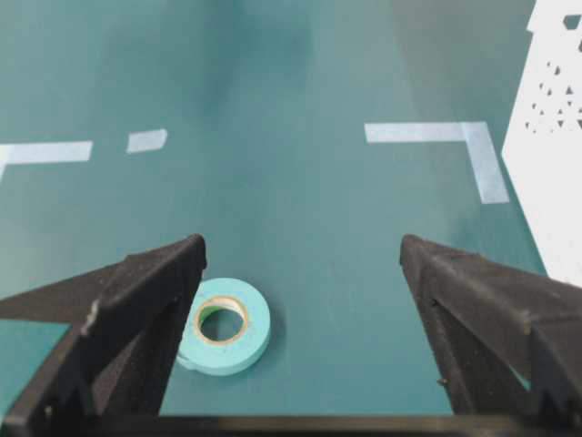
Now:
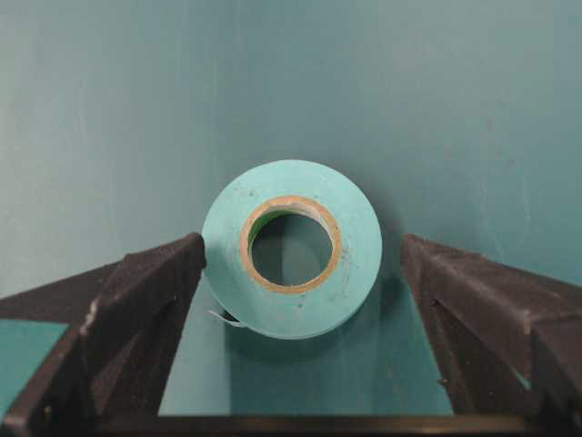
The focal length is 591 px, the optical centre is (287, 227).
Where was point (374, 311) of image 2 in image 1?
[267, 359]
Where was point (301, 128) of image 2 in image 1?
[231, 265]
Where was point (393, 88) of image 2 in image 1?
[282, 245]
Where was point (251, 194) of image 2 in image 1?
[201, 295]
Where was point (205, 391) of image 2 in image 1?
[171, 403]
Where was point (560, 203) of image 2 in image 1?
[369, 302]
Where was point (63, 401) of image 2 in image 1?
on the gripper
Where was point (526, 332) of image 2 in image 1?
on the gripper
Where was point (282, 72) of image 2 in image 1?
[222, 236]
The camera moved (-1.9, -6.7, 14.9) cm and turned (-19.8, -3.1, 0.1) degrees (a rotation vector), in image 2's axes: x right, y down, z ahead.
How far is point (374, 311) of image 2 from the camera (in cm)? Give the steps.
Match in image 1: (267, 359)
Lens distortion: small
Without the rotation = (267, 359) rotated by (19.8, 3.1, -0.1) degrees = (299, 152)
Disparity in y = 152 − 311 = -159 px
Pixels from centre = 152 − 227 = -75 px
Depth = (focal length × move down − pixels from centre × move ahead) ÷ disparity = (591 × (-6.7) − (-75) × 14.9) ÷ (-159) = (-3959.7 − (-1117.5)) ÷ (-159) = -2842.2 ÷ (-159) = 17.9 cm
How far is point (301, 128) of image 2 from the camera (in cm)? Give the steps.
Match in image 1: (231, 265)
Lens distortion: small
Without the rotation = (231, 265) rotated by (19.8, 3.1, -0.1) degrees = (262, 56)
Disparity in y = 56 − 128 = -72 px
Pixels from centre = 56 − 227 = -171 px
Depth = (focal length × move down − pixels from centre × move ahead) ÷ disparity = (591 × (-6.7) − (-171) × 14.9) ÷ (-72) = (-3959.7 − (-2547.9)) ÷ (-72) = -1411.8 ÷ (-72) = 19.6 cm
